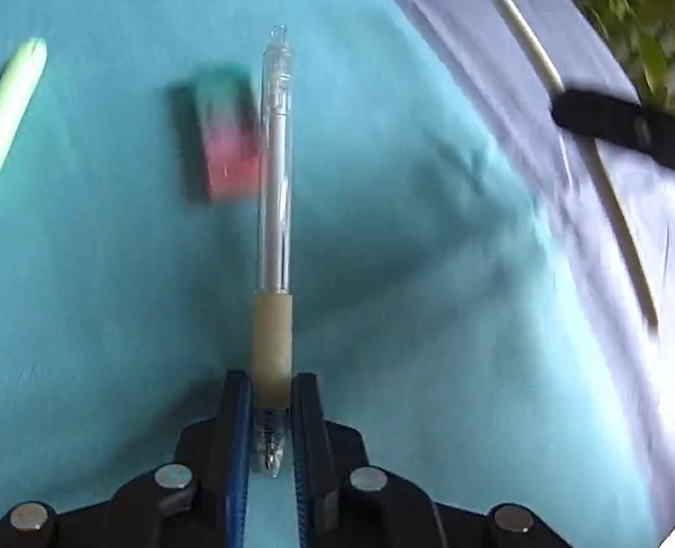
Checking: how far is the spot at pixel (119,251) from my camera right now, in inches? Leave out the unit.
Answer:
5.0
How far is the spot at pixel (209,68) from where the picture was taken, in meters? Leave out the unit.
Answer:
0.153
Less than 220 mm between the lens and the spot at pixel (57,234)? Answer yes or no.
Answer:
Yes.
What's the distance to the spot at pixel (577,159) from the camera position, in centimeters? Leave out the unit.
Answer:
19.3
